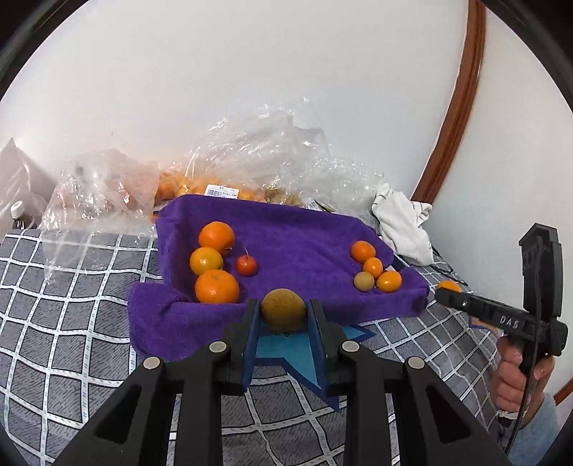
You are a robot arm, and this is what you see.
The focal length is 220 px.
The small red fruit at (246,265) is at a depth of twenty-four centimetres.
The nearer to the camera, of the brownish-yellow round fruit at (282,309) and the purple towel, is the brownish-yellow round fruit.
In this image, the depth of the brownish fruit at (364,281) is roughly twenty-seven centimetres.
